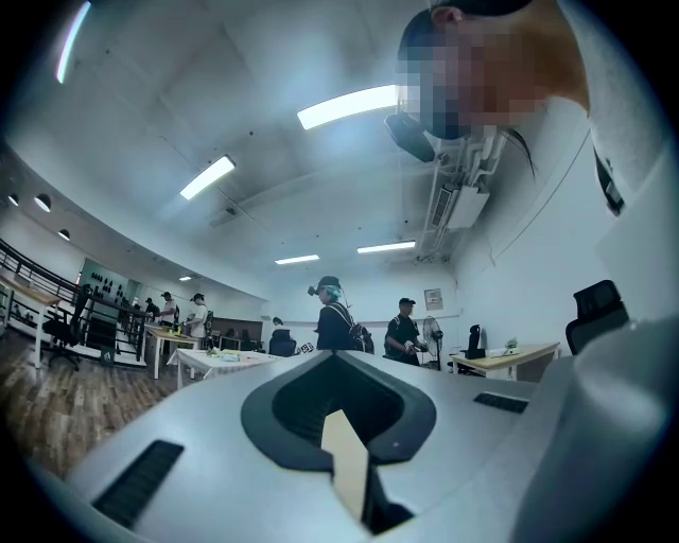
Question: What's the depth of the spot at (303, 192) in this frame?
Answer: Roughly 264.4 cm from the viewpoint.

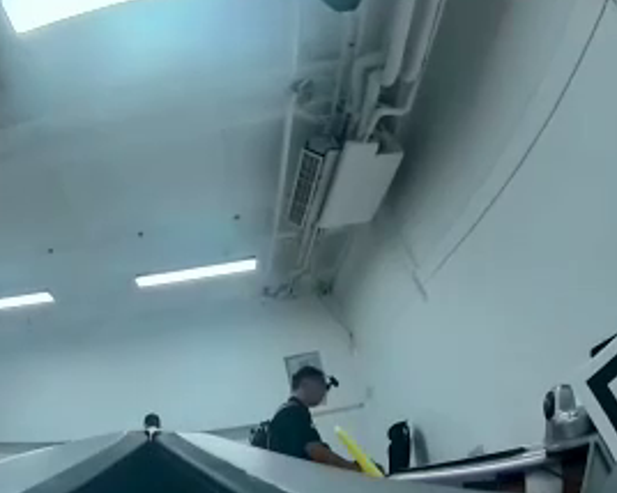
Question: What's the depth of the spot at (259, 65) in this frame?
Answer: Roughly 257.5 cm from the viewpoint.

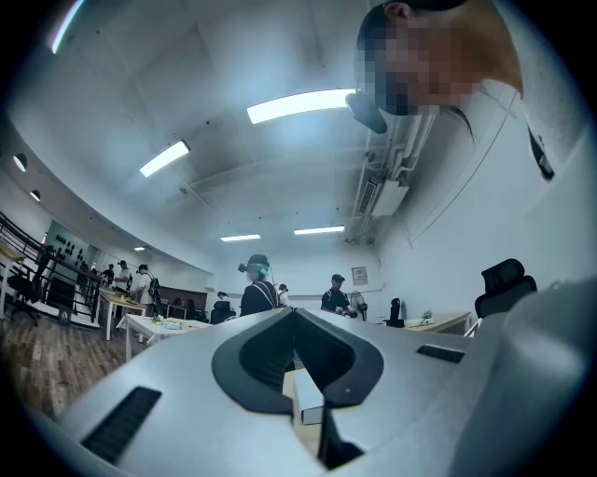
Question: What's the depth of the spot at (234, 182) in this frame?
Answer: Roughly 269.3 cm from the viewpoint.

